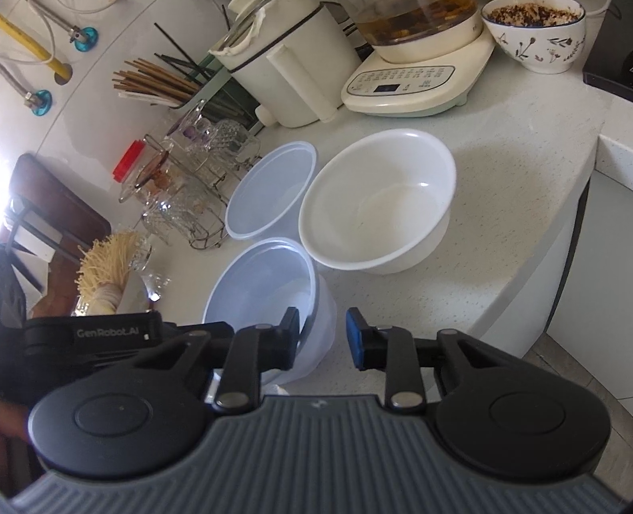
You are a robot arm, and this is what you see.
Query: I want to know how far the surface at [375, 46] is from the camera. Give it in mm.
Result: around 284 mm
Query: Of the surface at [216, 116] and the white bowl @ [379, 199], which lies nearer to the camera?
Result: the white bowl @ [379, 199]
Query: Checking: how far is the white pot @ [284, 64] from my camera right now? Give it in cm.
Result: around 27.0 cm
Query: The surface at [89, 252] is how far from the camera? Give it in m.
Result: around 0.407 m
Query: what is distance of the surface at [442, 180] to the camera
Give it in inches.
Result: around 7.3 in
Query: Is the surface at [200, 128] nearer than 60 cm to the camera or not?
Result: yep
